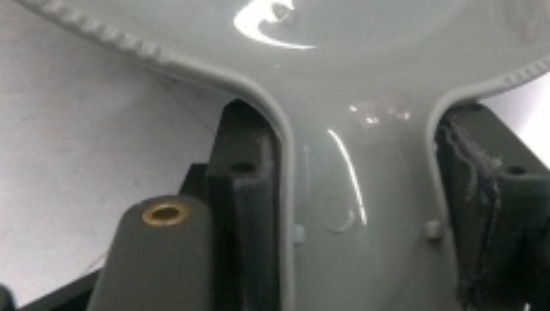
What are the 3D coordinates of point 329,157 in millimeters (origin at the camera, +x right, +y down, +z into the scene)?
(10, 0, 91)

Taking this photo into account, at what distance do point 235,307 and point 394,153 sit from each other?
0.038 meters

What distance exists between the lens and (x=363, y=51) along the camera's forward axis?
0.123 m

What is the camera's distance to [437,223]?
3.33 inches

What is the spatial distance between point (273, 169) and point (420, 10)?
70mm

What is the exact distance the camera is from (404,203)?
0.087 meters

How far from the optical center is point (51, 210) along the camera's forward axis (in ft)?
0.406

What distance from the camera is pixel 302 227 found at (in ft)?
0.280

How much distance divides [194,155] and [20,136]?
1.58 inches

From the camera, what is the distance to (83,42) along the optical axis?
0.140 metres

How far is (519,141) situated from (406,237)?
0.082 ft

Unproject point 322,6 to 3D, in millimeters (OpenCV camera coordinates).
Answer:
(11, -35, 125)

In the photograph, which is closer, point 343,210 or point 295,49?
point 343,210

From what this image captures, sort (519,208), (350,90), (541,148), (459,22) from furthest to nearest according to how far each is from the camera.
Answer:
(541,148)
(459,22)
(350,90)
(519,208)

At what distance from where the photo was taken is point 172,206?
3.11 inches

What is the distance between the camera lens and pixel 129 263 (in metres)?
0.067

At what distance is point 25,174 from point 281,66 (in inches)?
2.53

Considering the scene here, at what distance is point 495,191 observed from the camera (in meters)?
0.073

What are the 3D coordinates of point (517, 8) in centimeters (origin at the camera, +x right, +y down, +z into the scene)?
(5.9, -3.6, 12.5)

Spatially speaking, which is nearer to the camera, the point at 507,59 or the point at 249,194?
the point at 249,194

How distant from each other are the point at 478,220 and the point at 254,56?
6.1cm

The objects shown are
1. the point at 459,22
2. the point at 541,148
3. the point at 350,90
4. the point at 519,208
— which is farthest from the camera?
the point at 541,148

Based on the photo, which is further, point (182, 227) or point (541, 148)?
point (541, 148)
